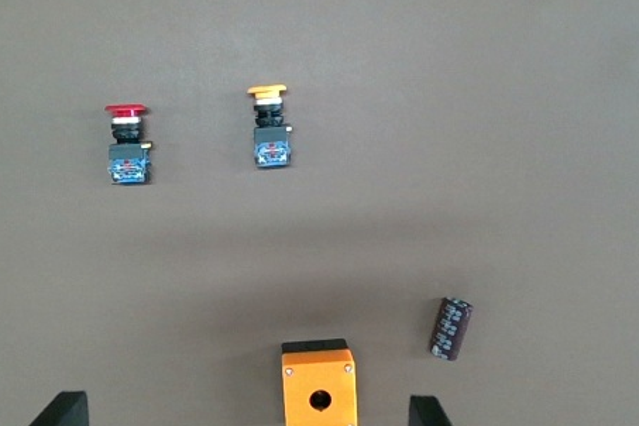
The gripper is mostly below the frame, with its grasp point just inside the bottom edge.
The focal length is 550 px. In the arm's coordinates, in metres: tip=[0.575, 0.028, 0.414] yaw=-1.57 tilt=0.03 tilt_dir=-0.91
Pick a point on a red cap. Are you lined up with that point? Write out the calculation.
Red cap: pixel (127, 109)
Spot straight below the gripper: (267, 228)
Gap right in the image ≈ -0.134 m
Gap up in the image ≈ 0.123 m
Image right, in the arm's axes = (cos(yaw), sin(yaw)) = (cos(-1.57), sin(-1.57)) = (0.001, -1.000)
Image up, in the arm's axes = (-sin(yaw), cos(yaw)) = (1.000, 0.001)
Move = gap right × image right + gap up × image up = -0.134 × (0.001, -1.000) + 0.123 × (1.000, 0.001) = (0.123, 0.134) m
Goal = tip + move = (0.575, 0.028) + (0.123, 0.134) = (0.698, 0.162) m
Length of the move = √(0.123² + 0.134²) = 0.182 m
Lined up (within 0.02 m)? 0.182 ≥ 0.02, so no
